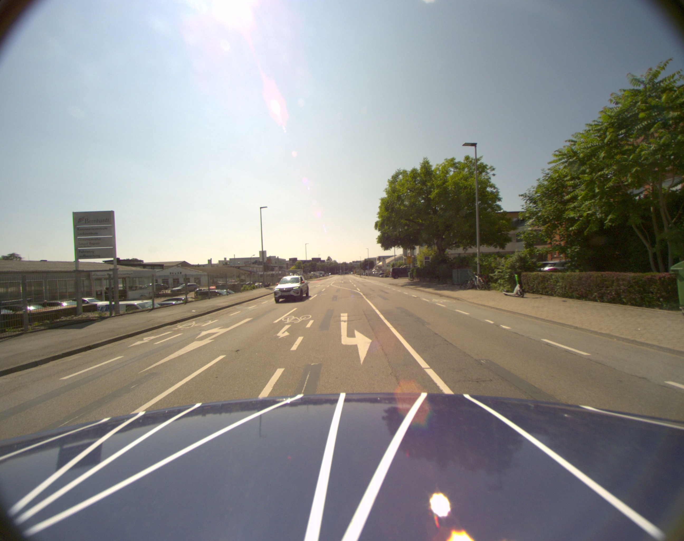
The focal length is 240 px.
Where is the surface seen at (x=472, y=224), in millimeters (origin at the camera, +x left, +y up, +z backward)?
(-11140, 4185, -20739)

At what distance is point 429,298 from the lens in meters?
14.3

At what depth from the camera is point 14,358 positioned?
5.34 metres

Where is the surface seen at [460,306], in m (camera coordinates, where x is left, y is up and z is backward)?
(-5.31, -1.52, -10.87)

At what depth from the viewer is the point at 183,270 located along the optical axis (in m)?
64.0

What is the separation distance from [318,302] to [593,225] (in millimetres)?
12012

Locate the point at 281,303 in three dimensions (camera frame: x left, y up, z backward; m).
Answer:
(3.60, -1.77, -14.00)

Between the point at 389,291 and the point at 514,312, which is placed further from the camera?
the point at 389,291

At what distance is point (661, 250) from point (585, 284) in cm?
206

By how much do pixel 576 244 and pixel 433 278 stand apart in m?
12.7

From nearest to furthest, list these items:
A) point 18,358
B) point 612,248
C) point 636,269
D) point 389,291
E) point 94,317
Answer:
1. point 18,358
2. point 636,269
3. point 612,248
4. point 94,317
5. point 389,291

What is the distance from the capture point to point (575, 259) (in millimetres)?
9634

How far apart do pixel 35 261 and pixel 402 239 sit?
48.9 meters

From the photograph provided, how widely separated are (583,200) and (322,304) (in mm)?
10991

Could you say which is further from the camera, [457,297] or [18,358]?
[457,297]

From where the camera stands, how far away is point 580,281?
876 cm

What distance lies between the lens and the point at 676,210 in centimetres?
792

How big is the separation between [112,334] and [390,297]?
1288 cm

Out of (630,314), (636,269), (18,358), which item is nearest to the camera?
(18,358)

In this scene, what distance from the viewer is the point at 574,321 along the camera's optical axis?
6977 mm

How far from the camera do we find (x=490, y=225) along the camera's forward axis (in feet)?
66.0

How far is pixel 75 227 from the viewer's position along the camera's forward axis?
33.6ft
